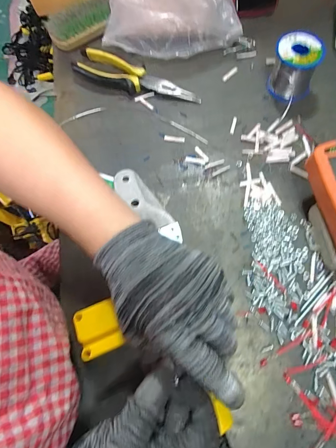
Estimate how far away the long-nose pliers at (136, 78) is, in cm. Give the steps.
Edge pixels: (77, 61), (200, 103)
Physical span across the line of sight ~ 19.3 cm
Apparent span = sqrt((200 - 77)**2 + (103 - 61)**2) = 130 px
Focal length ~ 280 px
Distance = focal length * physical span / apparent span = 280 * 19.3 / 130 = 41.6 cm
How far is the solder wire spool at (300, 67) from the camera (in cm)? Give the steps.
Edge pixels: (308, 32), (276, 100)
Physical span across the line of sight ~ 10.9 cm
Apparent span = sqrt((308 - 276)**2 + (100 - 32)**2) = 75 px
Distance = focal length * physical span / apparent span = 280 * 10.9 / 75 = 40.7 cm
